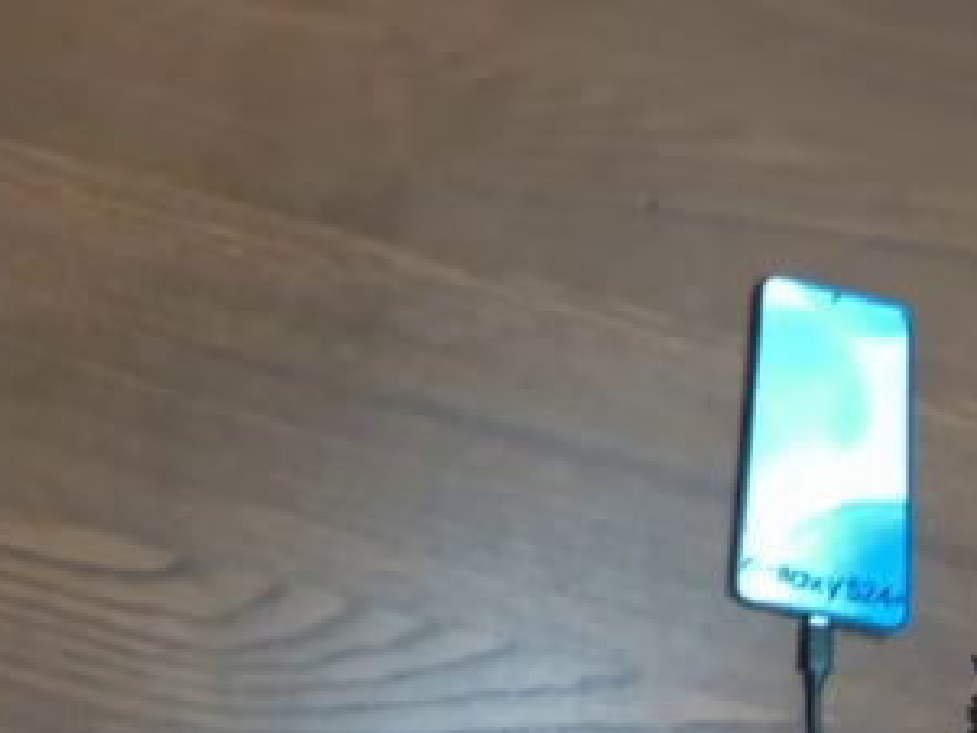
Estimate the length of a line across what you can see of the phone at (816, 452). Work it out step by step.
Actual size ≈ 7.7 cm
Edge pixels: (743, 447), (912, 459)
Size in the image = √((912 − 743)² + (459 − 447)²) = 169 px
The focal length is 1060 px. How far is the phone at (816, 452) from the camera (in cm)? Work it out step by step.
Depth = focal length × actual size ÷ size in the image = 1060 × 7.7 ÷ 169 = 48.3 cm
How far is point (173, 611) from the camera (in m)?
0.404
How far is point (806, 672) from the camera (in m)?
0.429
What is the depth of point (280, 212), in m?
0.485
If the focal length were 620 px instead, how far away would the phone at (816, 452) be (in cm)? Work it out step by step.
Depth = focal length × actual size ÷ size in the image = 620 × 7.7 ÷ 169 = 28.2 cm
